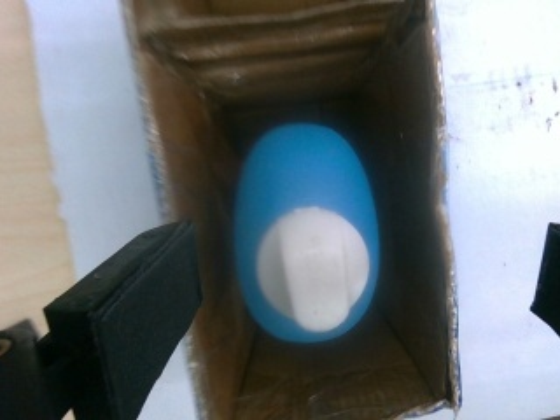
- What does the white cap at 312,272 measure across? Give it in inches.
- about 1.3 inches
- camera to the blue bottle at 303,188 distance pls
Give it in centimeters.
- about 12.3 centimeters
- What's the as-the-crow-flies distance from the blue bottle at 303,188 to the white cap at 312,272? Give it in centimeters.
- about 2.9 centimeters
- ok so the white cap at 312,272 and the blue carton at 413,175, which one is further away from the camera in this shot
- the blue carton
